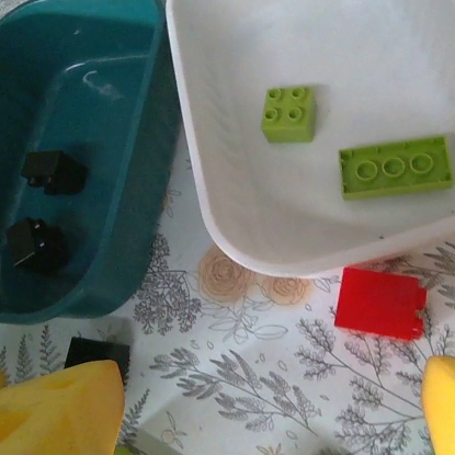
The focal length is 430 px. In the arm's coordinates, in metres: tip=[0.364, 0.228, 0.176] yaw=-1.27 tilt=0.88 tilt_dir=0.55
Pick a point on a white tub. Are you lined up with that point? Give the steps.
White tub: at (384, 43)
Going straight down, the gripper lands at: (353, 392)
Error right in the image ≈ 0.045 m
Error up in the image ≈ 0.228 m
Image right, in the arm's axes = (cos(yaw), sin(yaw)) = (cos(-1.27), sin(-1.27)) = (0.296, -0.955)
Image up, in the arm's axes = (-sin(yaw), cos(yaw)) = (0.955, 0.296)
Move = error right · image right + error up · image up = 0.045 · (0.296, -0.955) + 0.228 · (0.955, 0.296) = (0.231, 0.025) m
Goal = tip + move = (0.364, 0.228) + (0.231, 0.025) = (0.595, 0.253) m
Length of the move = √(0.231² + 0.025²) = 0.232 m
Lined up (within 0.02 m)? 0.232 ≥ 0.02, so no
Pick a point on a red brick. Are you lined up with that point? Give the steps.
Red brick: at (380, 303)
Going straight down, the gripper lands at: (353, 392)
Error right in the image ≈ 0.021 m
Error up in the image ≈ 0.042 m
Image right, in the arm's axes = (cos(yaw), sin(yaw)) = (cos(-1.27), sin(-1.27)) = (0.296, -0.955)
Image up, in the arm's axes = (-sin(yaw), cos(yaw)) = (0.955, 0.296)
Move = error right · image right + error up · image up = 0.021 · (0.296, -0.955) + 0.042 · (0.955, 0.296) = (0.046, -0.008) m
Goal = tip + move = (0.364, 0.228) + (0.046, -0.008) = (0.410, 0.220) m
Length of the move = √(0.046² + (-0.008)²) = 0.047 m
Lined up (within 0.02 m)? 0.047 ≥ 0.02, so no
